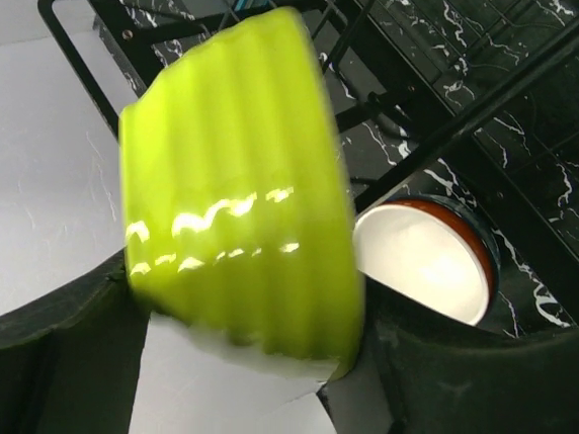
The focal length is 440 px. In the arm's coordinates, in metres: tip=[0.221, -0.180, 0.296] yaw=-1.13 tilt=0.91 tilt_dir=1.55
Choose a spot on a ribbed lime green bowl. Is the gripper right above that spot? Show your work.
Ribbed lime green bowl: at (241, 181)
Going straight down, the gripper lands at: (528, 95)
Gap right in the picture ≈ 0.032 m, ignoring height (the point only appears left of the landing spot because of the viewpoint)
Gap up in the picture ≈ 0.047 m, ignoring height (the point only appears below the landing spot because of the viewpoint)
Picture right, in the arm's axes = (cos(yaw), sin(yaw)) = (cos(-1.13), sin(-1.13)) = (0.427, -0.904)
Picture up, in the arm's axes = (-sin(yaw), cos(yaw)) = (0.904, 0.427)
Move = gap right × picture right + gap up × picture up = 0.032 × (0.427, -0.904) + 0.047 × (0.904, 0.427) = (0.056, -0.009) m
Target = tip + move = (0.221, -0.180) + (0.056, -0.009) = (0.277, -0.189) m
Distance to move = √(0.056² + (-0.009)²) = 0.057 m
Lined up (within 0.02 m)? 0.057 ≥ 0.02, so no
